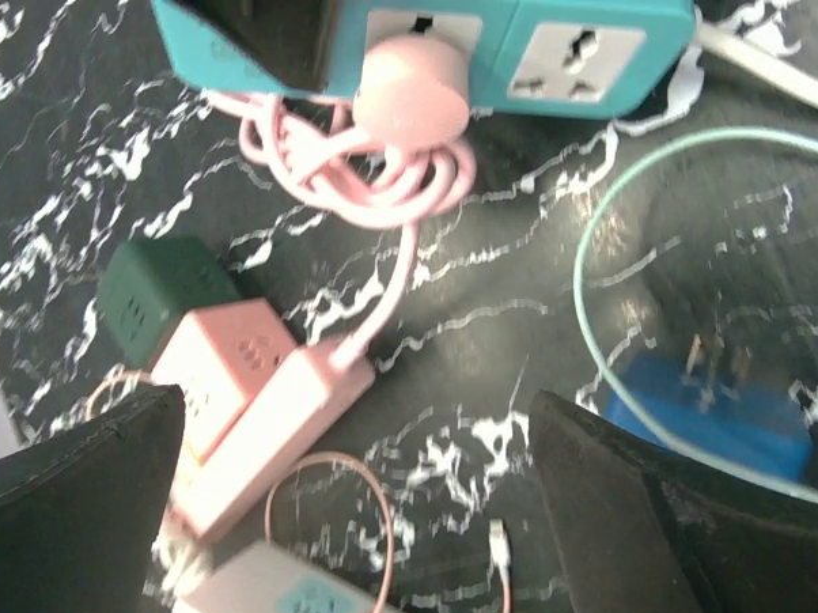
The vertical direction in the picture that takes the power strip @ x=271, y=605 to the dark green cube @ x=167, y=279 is up.
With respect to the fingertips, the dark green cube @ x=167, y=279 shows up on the left side of the frame.
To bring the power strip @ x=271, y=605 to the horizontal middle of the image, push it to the right.
